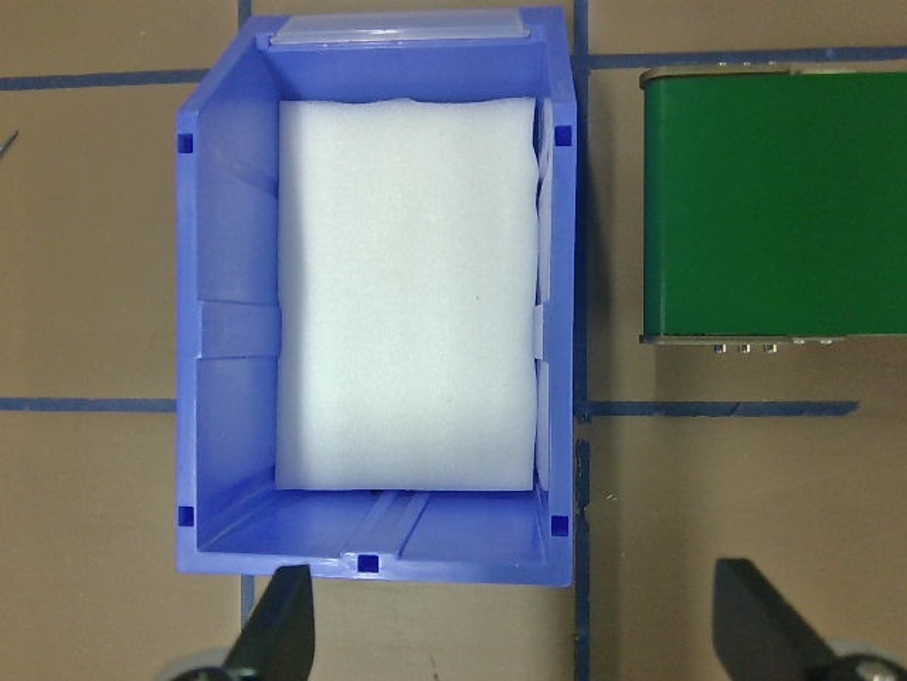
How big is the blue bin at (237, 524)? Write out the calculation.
Real span ~ 30.4 cm
Edges: (375, 41), (375, 578)
Span in the image = 578 - 41 = 537 px
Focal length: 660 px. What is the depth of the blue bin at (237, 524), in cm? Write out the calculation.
Depth = focal length * real span / span in the image = 660 * 30.4 / 537 = 37.4 cm
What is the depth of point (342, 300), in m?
0.430
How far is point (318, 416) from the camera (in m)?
0.430
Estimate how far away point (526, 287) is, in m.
0.421
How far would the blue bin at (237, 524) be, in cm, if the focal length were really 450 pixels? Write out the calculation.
Depth = focal length * real span / span in the image = 450 * 30.4 / 537 = 25.5 cm
